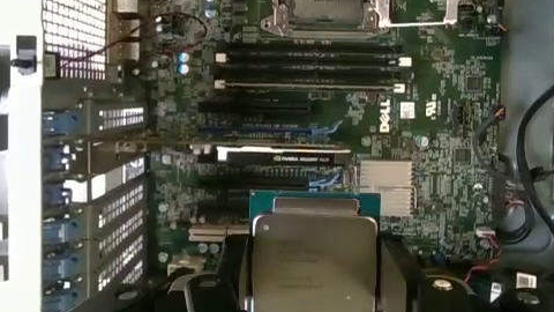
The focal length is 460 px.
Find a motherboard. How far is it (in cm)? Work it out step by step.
Location: (317, 19)
Endpoints: (136, 75), (498, 71)
Apparent size = √((498 - 136)² + (75 - 71)²) = 362 px
Physical size ≈ 29.5 cm
Depth = focal length · physical size / apparent size = 460 · 29.5 / 362 = 37.5 cm
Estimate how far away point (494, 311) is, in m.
0.11
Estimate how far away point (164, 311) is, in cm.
10.4
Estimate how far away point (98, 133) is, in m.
0.28
